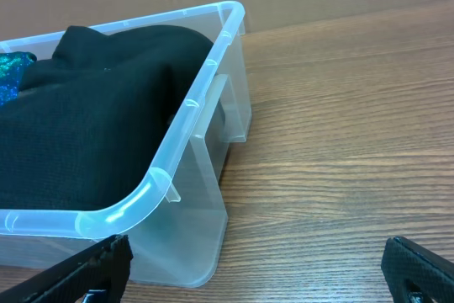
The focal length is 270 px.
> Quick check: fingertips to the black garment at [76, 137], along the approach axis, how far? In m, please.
The black garment at [76, 137] is 0.089 meters ahead.
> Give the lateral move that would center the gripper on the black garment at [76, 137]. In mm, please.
116 millimeters to the left, more or less.
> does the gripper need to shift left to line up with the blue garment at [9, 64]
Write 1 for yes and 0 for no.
1
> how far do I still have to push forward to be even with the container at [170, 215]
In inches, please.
2.6 inches.
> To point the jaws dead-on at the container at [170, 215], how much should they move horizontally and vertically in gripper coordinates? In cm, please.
You'd move 5.4 centimeters to the left and 3.6 centimeters down.
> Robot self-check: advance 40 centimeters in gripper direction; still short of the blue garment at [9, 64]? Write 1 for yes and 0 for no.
0
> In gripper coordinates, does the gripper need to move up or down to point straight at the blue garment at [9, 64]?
The gripper should go up.
